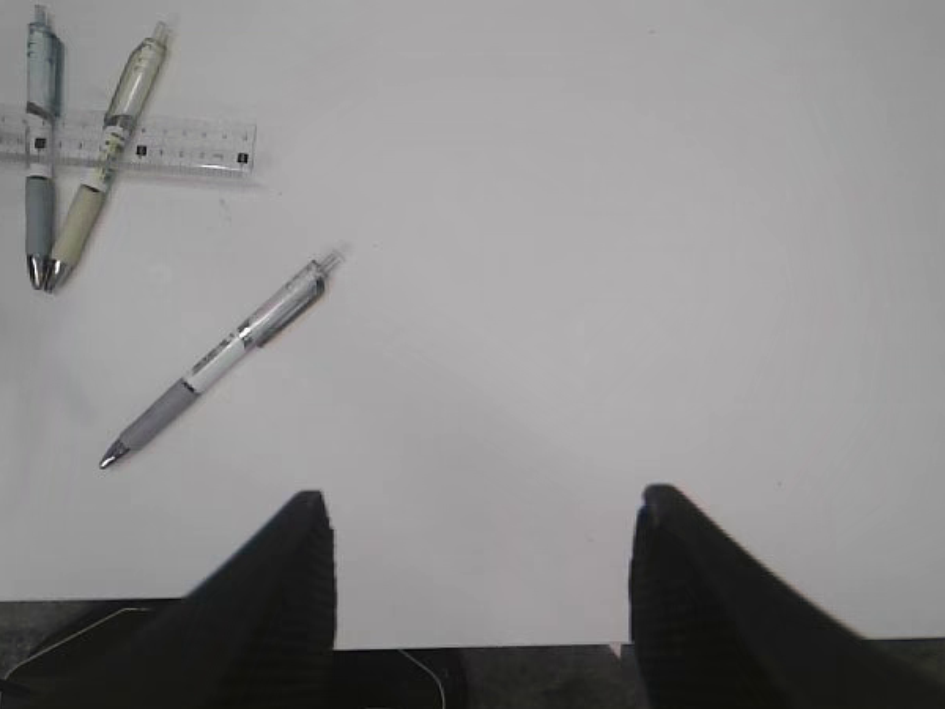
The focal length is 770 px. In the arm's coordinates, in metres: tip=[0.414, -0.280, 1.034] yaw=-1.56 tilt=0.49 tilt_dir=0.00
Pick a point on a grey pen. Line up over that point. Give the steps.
Grey pen: pixel (44, 48)
Where the gripper would land: (468, 434)
Error right in the image ≈ -0.211 m
Error up in the image ≈ 0.197 m
Image right, in the arm's axes = (cos(yaw), sin(yaw)) = (cos(-1.56), sin(-1.56)) = (0.011, -1.000)
Image up, in the arm's axes = (-sin(yaw), cos(yaw)) = (1.000, 0.011)
Move = error right × image right + error up × image up = -0.211 × (0.011, -1.000) + 0.197 × (1.000, 0.011) = (0.195, 0.213) m
Target = tip + move = (0.414, -0.280) + (0.195, 0.213) = (0.609, -0.067) m
Distance to move = √(0.195² + 0.213²) = 0.289 m
Lined up before the move (within 0.02 m)? 0.289 ≥ 0.02, so no
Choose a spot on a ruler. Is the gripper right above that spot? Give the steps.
Ruler: pixel (166, 145)
Where the gripper would land: (468, 434)
Error right in the image ≈ -0.148 m
Error up in the image ≈ 0.146 m
Image right, in the arm's axes = (cos(yaw), sin(yaw)) = (cos(-1.56), sin(-1.56)) = (0.011, -1.000)
Image up, in the arm's axes = (-sin(yaw), cos(yaw)) = (1.000, 0.011)
Move = error right × image right + error up × image up = -0.148 × (0.011, -1.000) + 0.146 × (1.000, 0.011) = (0.144, 0.150) m
Target = tip + move = (0.414, -0.280) + (0.144, 0.150) = (0.558, -0.130) m
Distance to move = √(0.144² + 0.150²) = 0.208 m
Lined up (within 0.02 m)? 0.208 ≥ 0.02, so no
